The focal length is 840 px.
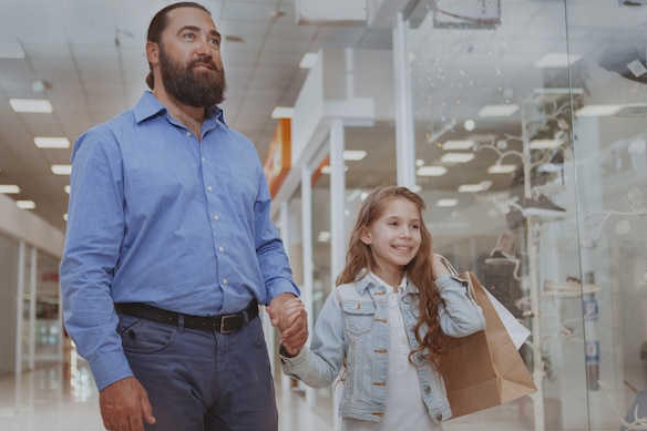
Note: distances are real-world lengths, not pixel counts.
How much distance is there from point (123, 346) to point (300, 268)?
8.35 meters

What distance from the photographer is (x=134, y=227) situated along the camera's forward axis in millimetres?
1698

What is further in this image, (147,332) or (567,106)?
(567,106)

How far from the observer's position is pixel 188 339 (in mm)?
1658

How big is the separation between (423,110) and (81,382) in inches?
326

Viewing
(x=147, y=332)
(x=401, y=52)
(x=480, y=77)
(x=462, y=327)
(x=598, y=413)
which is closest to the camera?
(x=147, y=332)

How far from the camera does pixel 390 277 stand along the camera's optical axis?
7.38 ft

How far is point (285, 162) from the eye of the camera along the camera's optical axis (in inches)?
342

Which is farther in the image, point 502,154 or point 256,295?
point 502,154

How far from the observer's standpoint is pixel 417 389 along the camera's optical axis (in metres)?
2.11

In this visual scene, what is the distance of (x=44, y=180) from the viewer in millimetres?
11915

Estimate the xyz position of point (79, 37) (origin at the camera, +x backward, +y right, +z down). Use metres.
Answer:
(-6.83, -1.99, -1.45)

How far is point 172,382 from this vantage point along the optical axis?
5.37ft

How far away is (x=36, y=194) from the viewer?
13.5 m

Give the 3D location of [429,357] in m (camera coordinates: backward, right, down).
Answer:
(-2.11, 0.27, 0.36)

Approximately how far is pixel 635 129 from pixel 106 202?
2.84 meters

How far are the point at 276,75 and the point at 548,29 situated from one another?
14.9 feet

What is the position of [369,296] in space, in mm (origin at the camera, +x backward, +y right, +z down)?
(-2182, 120, 211)

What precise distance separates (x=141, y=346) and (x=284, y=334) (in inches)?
12.1

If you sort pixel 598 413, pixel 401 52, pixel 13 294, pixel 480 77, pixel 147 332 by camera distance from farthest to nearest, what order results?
pixel 13 294 > pixel 401 52 > pixel 480 77 > pixel 598 413 > pixel 147 332

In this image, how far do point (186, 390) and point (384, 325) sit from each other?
65cm

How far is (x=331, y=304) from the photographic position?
2196 mm
